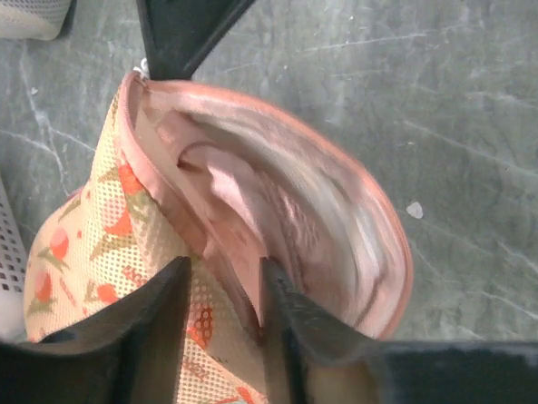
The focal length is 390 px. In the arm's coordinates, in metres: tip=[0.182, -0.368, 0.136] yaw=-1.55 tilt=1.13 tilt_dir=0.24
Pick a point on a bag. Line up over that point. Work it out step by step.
Bag: at (220, 186)
Spot straight below the gripper: (224, 266)
Error right in the picture ≈ 0.002 m
Error up in the picture ≈ 0.029 m
Picture right, in the arm's axes = (cos(yaw), sin(yaw)) = (cos(-1.55), sin(-1.55)) = (0.021, -1.000)
Picture up, in the arm's axes = (-sin(yaw), cos(yaw)) = (1.000, 0.021)
Move = error right · picture right + error up · picture up = 0.002 · (0.021, -1.000) + 0.029 · (1.000, 0.021) = (0.029, -0.001) m
New position = tip + move = (0.182, -0.368) + (0.029, -0.001) = (0.211, -0.369) m
Length of the move = √(0.029² + (-0.001)²) = 0.029 m
Lined up before moving (within 0.02 m)? 0.029 ≥ 0.02, so no
